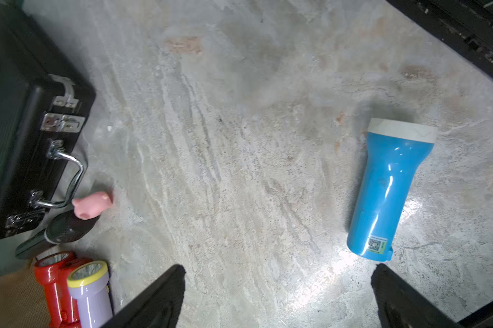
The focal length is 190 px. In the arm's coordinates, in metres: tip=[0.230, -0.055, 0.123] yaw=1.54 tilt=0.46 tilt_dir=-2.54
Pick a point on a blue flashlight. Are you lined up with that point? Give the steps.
Blue flashlight: at (400, 142)
Where the gripper would land: (306, 204)
Gap right in the image ≈ 0.074 m
Gap up in the image ≈ 0.063 m
Image right, in the arm's axes = (cos(yaw), sin(yaw)) = (cos(1.54), sin(1.54)) = (0.031, 1.000)
Image up, in the arm's axes = (-sin(yaw), cos(yaw)) = (-1.000, 0.031)
Move = gap right × image right + gap up × image up = 0.074 × (0.031, 1.000) + 0.063 × (-1.000, 0.031) = (-0.061, 0.076) m
New position = tip + move = (0.230, -0.055) + (-0.061, 0.076) = (0.169, 0.021) m
Length of the move = √((-0.061)² + 0.076²) = 0.097 m
Lined up (within 0.02 m)? 0.097 ≥ 0.02, so no
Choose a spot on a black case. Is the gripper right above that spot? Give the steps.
Black case: at (50, 83)
Where the gripper would land: (306, 204)
Gap right in the image ≈ -0.315 m
Gap up in the image ≈ 0.132 m
Image right, in the arm's axes = (cos(yaw), sin(yaw)) = (cos(1.54), sin(1.54)) = (0.031, 1.000)
Image up, in the arm's axes = (-sin(yaw), cos(yaw)) = (-1.000, 0.031)
Move = gap right × image right + gap up × image up = -0.315 × (0.031, 1.000) + 0.132 × (-1.000, 0.031) = (-0.142, -0.311) m
New position = tip + move = (0.230, -0.055) + (-0.142, -0.311) = (0.088, -0.366) m
Length of the move = √((-0.142)² + (-0.311)²) = 0.342 m
Lined up (within 0.02 m)? 0.342 ≥ 0.02, so no
